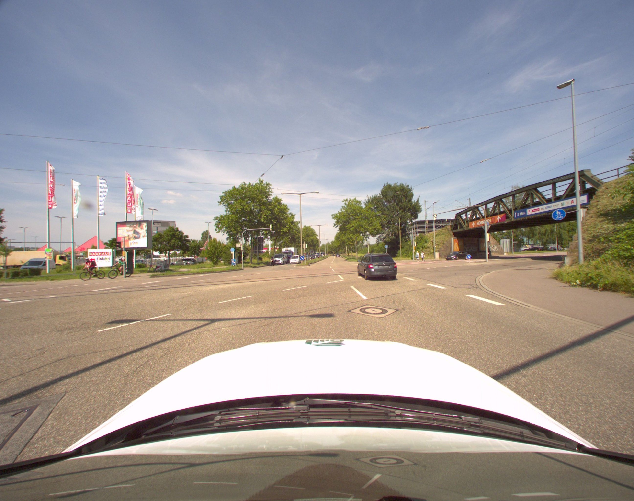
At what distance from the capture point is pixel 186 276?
21362mm

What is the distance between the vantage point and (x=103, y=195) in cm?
2941

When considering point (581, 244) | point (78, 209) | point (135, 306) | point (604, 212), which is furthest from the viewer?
point (78, 209)

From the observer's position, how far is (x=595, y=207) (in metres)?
16.5

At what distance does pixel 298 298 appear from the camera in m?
7.98

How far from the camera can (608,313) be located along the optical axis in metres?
5.34

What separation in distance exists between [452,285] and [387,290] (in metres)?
3.37

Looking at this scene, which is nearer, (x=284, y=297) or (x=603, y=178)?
(x=284, y=297)

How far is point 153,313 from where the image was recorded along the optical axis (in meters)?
6.39

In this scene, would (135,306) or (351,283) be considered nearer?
(135,306)

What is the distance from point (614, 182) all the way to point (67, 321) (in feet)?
103

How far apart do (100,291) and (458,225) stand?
166 feet

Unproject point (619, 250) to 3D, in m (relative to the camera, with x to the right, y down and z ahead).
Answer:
(9.83, 0.04, 7.83)

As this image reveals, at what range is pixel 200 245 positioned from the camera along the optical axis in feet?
238

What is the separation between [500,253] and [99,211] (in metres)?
74.2

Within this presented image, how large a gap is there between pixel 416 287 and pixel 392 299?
274cm

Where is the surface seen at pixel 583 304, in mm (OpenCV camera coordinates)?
(6896, 1434, 6247)

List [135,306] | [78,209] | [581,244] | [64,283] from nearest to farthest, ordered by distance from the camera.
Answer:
[135,306]
[581,244]
[64,283]
[78,209]

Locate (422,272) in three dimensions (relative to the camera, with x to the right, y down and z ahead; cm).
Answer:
(712, 162, 1678)

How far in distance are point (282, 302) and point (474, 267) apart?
19.1m

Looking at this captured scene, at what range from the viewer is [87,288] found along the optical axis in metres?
13.2

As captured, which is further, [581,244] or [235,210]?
[235,210]

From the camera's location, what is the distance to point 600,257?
26.6 feet
